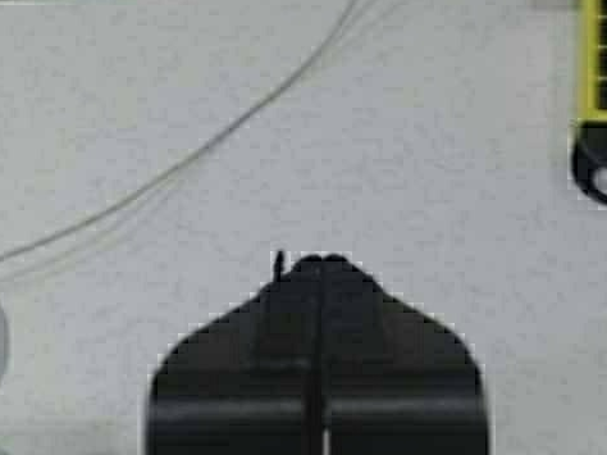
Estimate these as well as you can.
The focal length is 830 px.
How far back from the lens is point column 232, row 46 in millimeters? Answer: 616 mm
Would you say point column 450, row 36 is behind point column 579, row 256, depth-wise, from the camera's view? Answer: Yes
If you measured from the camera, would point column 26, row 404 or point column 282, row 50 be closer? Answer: Point column 26, row 404
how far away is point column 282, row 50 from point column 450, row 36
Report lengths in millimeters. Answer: 123 mm
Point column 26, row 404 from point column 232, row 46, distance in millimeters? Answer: 295 mm
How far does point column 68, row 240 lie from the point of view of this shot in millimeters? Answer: 531 mm
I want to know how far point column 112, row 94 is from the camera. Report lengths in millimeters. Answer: 605 mm
